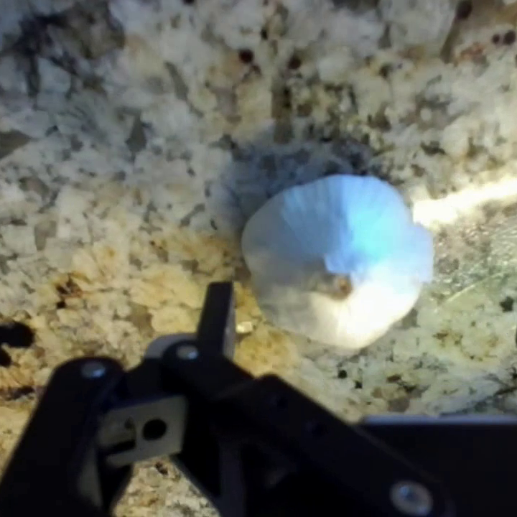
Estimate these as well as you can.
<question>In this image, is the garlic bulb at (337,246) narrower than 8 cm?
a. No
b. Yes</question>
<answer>b</answer>
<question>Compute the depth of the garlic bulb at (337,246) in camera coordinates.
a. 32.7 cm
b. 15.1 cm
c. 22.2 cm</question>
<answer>b</answer>
